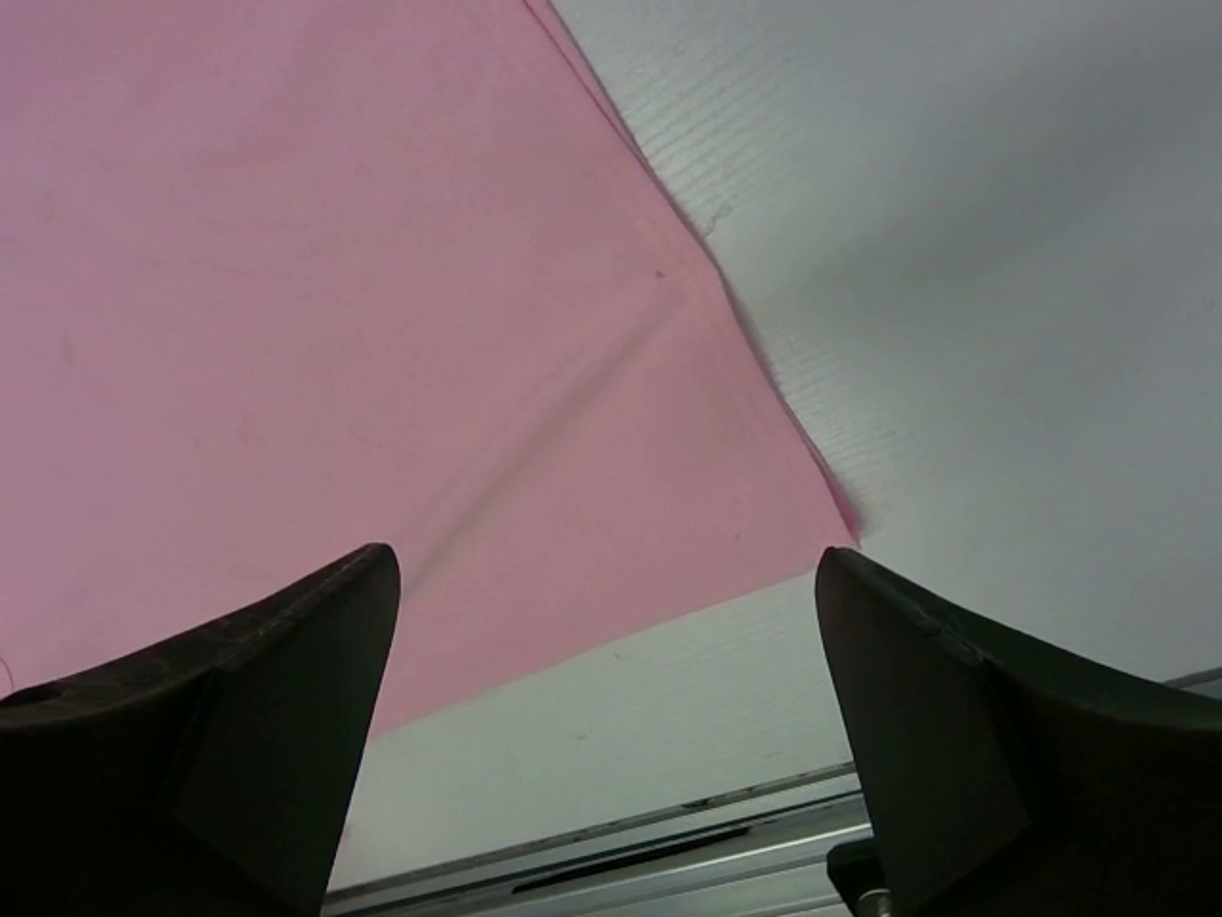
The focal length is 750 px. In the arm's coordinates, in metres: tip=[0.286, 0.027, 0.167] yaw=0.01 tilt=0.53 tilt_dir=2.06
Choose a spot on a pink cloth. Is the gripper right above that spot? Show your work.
Pink cloth: pixel (350, 281)
Spot straight below the gripper: (708, 345)
Error right in the picture ~ -0.155 m
Error up in the picture ~ 0.018 m
Picture right, in the arm's axes = (cos(yaw), sin(yaw)) = (cos(0.01), sin(0.01)) = (1.000, 0.010)
Picture up, in the arm's axes = (-sin(yaw), cos(yaw)) = (-0.010, 1.000)
Move = error right * picture right + error up * picture up = -0.155 * (1.000, 0.010) + 0.018 * (-0.010, 1.000) = (-0.155, 0.016) m
Goal = tip + move = (0.286, 0.027) + (-0.155, 0.016) = (0.131, 0.043) m
Distance to move = sqrt((-0.155)**2 + 0.016**2) = 0.156 m
Lined up (within 0.02 m)? 0.156 >= 0.02, so no
